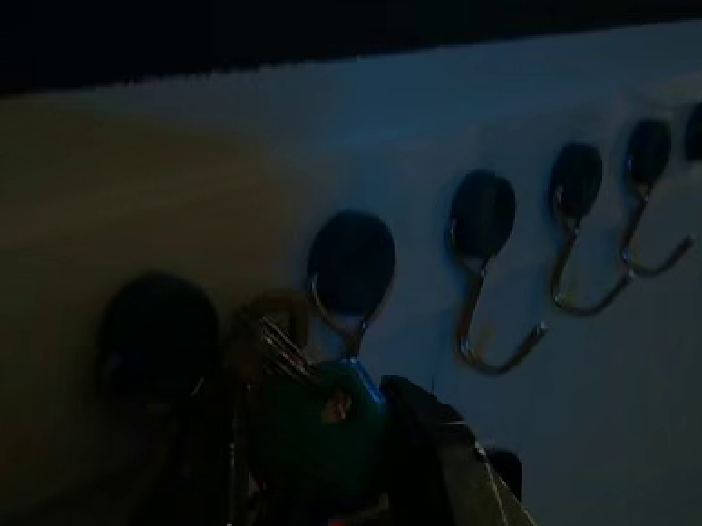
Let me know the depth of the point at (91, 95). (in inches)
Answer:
3.8 inches.
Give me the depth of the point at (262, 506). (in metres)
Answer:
0.099 metres.
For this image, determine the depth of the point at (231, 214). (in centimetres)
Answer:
11.6 centimetres.
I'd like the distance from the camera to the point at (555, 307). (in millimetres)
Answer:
204 millimetres.
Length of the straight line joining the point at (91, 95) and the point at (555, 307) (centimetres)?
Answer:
14.4 centimetres.
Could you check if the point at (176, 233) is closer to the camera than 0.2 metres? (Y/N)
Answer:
Y.
